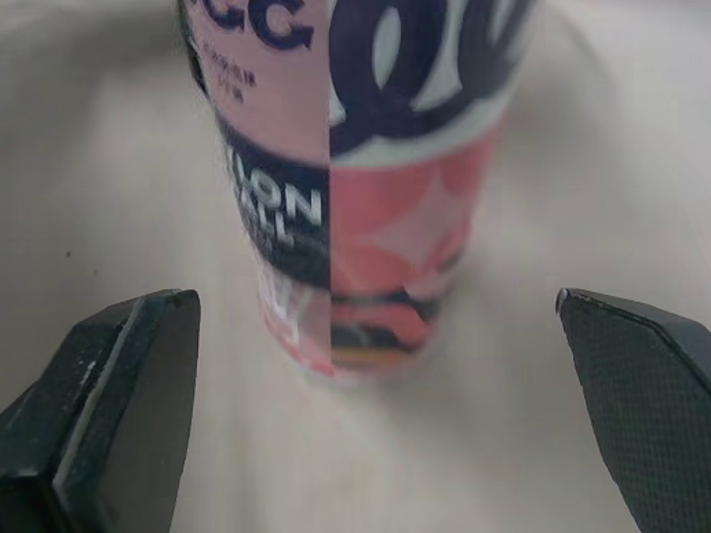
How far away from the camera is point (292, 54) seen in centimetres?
8.3

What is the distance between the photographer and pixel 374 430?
0.17 m

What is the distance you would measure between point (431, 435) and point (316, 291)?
68 mm

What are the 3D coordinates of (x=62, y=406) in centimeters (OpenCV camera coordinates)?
(-3.3, 1.6, 5.9)

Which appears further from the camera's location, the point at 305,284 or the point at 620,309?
the point at 305,284

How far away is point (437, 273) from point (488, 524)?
7.3 cm

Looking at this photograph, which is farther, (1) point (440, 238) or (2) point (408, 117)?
(1) point (440, 238)

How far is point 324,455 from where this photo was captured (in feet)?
0.54

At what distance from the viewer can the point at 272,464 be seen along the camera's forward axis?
0.16m

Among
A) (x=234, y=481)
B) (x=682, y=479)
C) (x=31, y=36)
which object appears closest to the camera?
(x=682, y=479)

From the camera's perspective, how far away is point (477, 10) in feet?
0.27

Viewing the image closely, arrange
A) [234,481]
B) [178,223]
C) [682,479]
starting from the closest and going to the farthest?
[682,479], [234,481], [178,223]

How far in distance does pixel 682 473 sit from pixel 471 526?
0.10m

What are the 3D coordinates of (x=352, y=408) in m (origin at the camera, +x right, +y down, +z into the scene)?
(-0.001, 0.045, 0.173)

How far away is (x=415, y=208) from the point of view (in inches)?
4.38

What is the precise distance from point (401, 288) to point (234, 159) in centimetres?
5.1

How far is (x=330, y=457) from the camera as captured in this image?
0.536 ft

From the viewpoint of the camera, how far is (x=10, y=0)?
31.0 cm

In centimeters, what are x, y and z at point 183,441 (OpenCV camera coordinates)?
(-2.7, 2.7, 8.3)

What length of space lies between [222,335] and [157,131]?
116mm

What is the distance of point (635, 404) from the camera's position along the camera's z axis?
0.08m

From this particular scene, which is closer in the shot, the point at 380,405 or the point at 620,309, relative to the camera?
the point at 620,309
